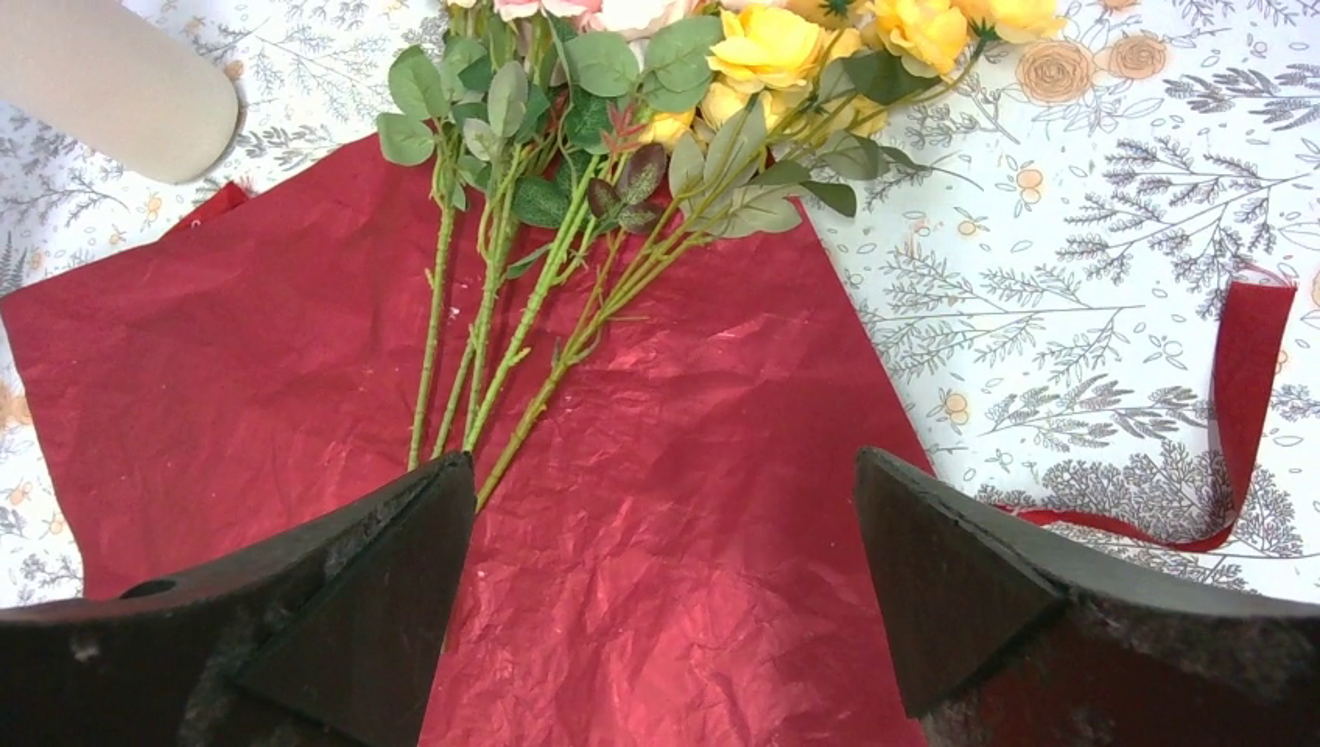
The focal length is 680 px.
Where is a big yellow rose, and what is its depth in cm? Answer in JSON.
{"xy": [768, 53], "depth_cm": 34.6}
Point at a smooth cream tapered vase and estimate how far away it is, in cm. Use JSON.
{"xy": [112, 81], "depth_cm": 42.1}
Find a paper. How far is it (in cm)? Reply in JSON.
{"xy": [667, 615], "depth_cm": 36.2}
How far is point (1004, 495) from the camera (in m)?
0.34
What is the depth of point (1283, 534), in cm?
30.5
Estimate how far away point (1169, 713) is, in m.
0.06
